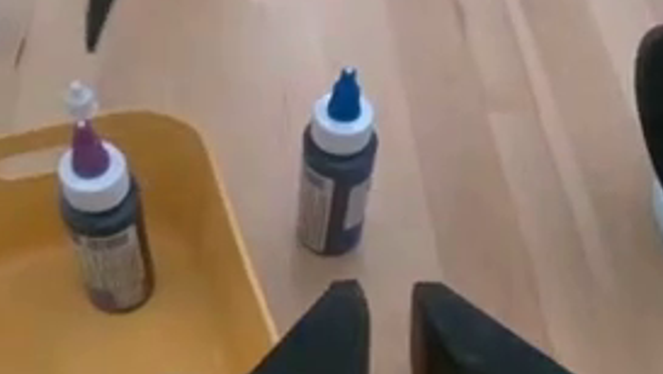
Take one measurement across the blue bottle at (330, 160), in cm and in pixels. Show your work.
Physical span ≈ 3.1 cm
Edges: (304, 158), (372, 164)
Span in pixels = √((372 − 304)² + (164 − 158)²) = 68 px
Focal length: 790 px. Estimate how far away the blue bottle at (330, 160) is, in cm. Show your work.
Depth = focal length × physical span ÷ span in pixels = 790 × 3.1 ÷ 68 = 36.0 cm
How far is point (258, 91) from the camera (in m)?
0.49
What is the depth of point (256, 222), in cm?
43.0
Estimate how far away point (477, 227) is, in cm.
43.6
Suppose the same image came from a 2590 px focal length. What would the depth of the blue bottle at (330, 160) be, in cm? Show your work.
Depth = focal length × physical span ÷ span in pixels = 2590 × 3.1 ÷ 68 = 118.1 cm
